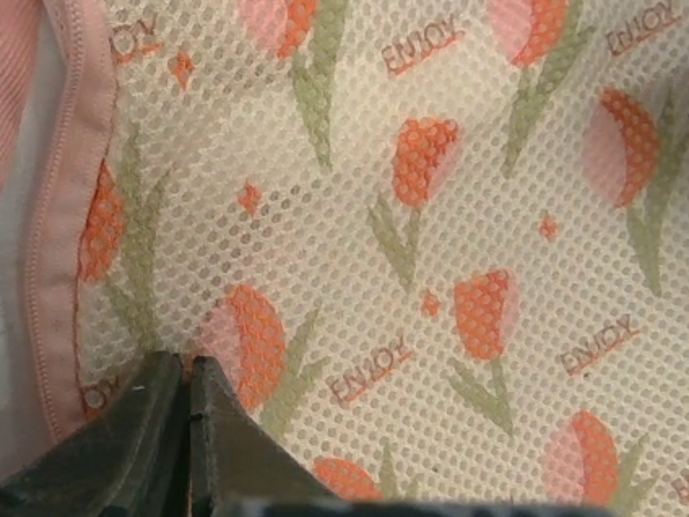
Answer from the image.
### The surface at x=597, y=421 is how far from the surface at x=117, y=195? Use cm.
14.0 cm.

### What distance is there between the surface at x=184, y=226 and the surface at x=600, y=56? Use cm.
11.5 cm.

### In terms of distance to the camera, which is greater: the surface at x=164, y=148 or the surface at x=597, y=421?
The surface at x=597, y=421.

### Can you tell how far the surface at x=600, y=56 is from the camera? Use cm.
18.8 cm.

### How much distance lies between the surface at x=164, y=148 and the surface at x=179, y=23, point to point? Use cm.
2.3 cm.

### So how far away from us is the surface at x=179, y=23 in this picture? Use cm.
12.8 cm.

